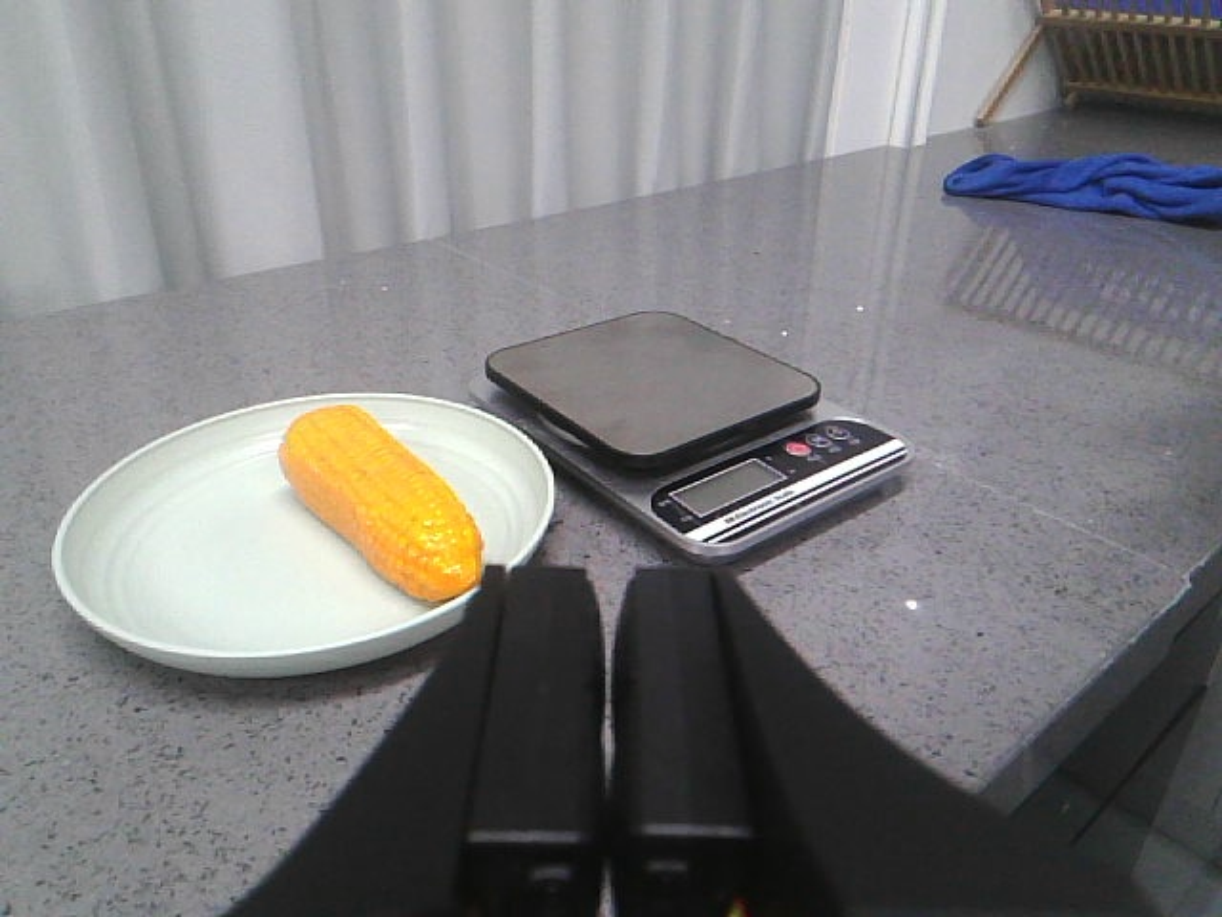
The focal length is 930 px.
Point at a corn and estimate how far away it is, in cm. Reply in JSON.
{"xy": [363, 482], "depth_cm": 39.0}
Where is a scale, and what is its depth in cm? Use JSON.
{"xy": [701, 434], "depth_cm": 43.6}
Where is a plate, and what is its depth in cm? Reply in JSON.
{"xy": [188, 554], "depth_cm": 40.1}
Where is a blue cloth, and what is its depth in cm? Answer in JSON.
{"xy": [1117, 182], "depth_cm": 91.6}
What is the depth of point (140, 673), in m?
0.344
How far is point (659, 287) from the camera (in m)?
0.722
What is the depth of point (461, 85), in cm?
78.7
